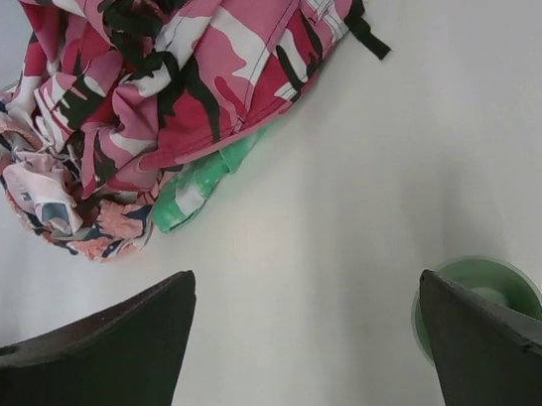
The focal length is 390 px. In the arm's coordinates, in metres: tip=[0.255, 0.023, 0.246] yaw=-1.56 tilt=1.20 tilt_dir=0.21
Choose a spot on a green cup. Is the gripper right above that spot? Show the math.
Green cup: pixel (488, 285)
Where the gripper would land: (422, 311)
Error right in the picture ≈ 0.058 m
Error up in the picture ≈ 0.014 m
Picture right, in the arm's axes = (cos(yaw), sin(yaw)) = (cos(-1.56), sin(-1.56)) = (0.011, -1.000)
Picture up, in the arm's axes = (-sin(yaw), cos(yaw)) = (1.000, 0.011)
Move = error right × picture right + error up × picture up = 0.058 × (0.011, -1.000) + 0.014 × (1.000, 0.011) = (0.015, -0.058) m
Goal = tip + move = (0.255, 0.023) + (0.015, -0.058) = (0.270, -0.035) m
Length of the move = √(0.015² + (-0.058)²) = 0.060 m
Lined up (within 0.02 m)? 0.060 ≥ 0.02, so no
